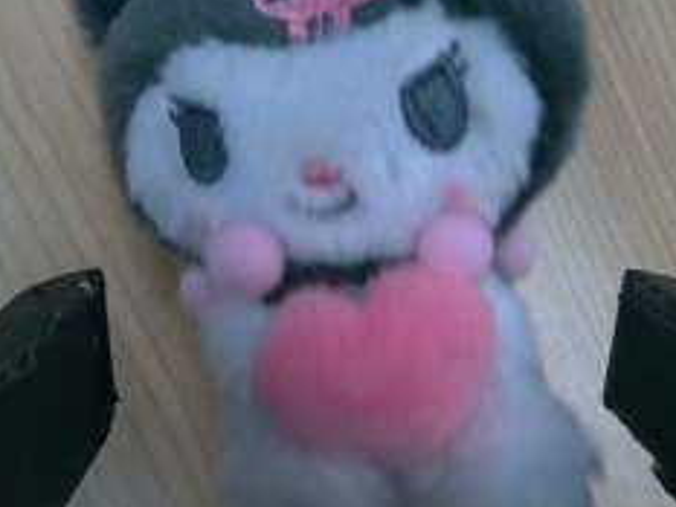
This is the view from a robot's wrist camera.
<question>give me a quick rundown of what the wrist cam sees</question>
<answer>A plush character with a dark hood, a white face and a pink heart on its front is lying on a light wood-grain surface. Two black gripper fingers show at the left and right edges. The image is a bit blurry.</answer>
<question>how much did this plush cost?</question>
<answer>Can't tell from the photo.</answer>
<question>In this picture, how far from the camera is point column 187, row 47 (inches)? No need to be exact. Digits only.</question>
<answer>4</answer>
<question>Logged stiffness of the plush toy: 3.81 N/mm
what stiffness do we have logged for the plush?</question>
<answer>The plush toy's logged stiffness is 3.81 N/mm.</answer>
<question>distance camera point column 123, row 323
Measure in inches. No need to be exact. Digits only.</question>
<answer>5</answer>
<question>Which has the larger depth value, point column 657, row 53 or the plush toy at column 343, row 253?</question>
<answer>point column 657, row 53</answer>
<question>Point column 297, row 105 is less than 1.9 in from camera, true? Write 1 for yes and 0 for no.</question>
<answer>0</answer>
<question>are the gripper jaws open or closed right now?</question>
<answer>The jaws are open, with one at each side of the view.</answer>
